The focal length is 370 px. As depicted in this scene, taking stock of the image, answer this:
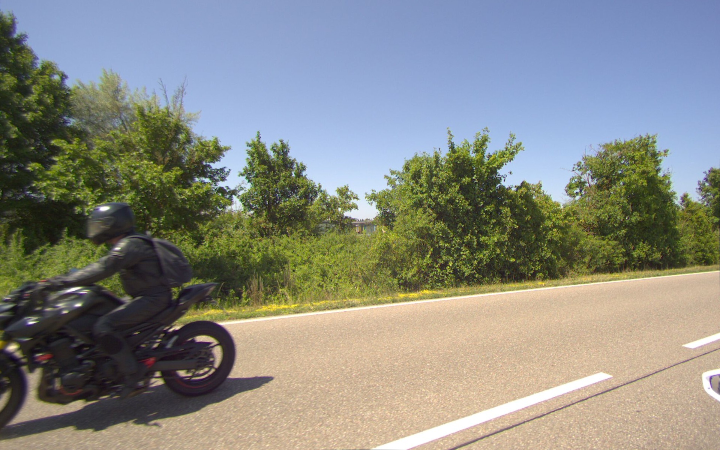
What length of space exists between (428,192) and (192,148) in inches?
277

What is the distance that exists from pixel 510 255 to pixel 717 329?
724 centimetres

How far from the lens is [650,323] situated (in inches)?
238

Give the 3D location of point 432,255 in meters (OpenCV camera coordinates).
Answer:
(2.18, 0.83, 11.60)

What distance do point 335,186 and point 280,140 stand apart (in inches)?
311

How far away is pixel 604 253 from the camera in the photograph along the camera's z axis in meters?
16.0

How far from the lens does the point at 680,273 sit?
526 inches

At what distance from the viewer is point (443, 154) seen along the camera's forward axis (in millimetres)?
11936

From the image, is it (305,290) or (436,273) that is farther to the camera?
(436,273)

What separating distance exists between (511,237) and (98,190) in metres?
13.0

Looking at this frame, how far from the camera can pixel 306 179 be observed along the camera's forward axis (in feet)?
55.0

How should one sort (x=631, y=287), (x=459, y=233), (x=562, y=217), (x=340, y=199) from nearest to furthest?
1. (x=631, y=287)
2. (x=459, y=233)
3. (x=562, y=217)
4. (x=340, y=199)

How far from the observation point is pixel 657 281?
10859 millimetres

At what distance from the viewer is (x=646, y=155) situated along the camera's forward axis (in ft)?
56.3

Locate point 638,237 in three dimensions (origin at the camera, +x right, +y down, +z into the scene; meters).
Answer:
(13.37, 0.48, 17.93)

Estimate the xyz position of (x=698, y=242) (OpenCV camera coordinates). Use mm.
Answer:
(18438, 772, 20253)

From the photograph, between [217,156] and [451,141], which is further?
[451,141]

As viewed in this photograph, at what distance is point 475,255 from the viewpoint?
11829 millimetres

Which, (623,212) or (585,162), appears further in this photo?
(585,162)

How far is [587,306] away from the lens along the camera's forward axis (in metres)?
7.26

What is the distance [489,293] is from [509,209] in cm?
564

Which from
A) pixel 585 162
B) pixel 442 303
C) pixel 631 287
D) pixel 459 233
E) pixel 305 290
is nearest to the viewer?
pixel 305 290

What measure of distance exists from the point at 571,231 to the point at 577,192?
5.97 metres
